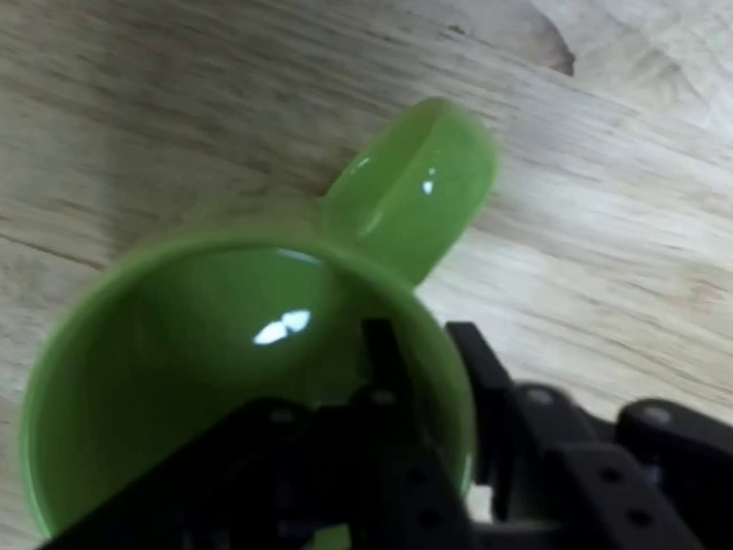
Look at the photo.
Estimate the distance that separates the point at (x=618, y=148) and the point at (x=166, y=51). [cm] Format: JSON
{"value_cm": 13.8}

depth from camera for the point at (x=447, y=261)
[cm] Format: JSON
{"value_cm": 22.7}

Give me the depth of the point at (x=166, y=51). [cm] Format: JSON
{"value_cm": 20.1}

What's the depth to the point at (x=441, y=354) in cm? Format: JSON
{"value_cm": 13.6}

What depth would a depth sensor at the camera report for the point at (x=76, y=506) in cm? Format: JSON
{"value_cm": 13.9}

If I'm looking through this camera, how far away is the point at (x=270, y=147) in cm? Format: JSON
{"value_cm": 21.1}

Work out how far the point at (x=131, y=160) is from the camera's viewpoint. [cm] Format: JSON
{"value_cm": 20.6}

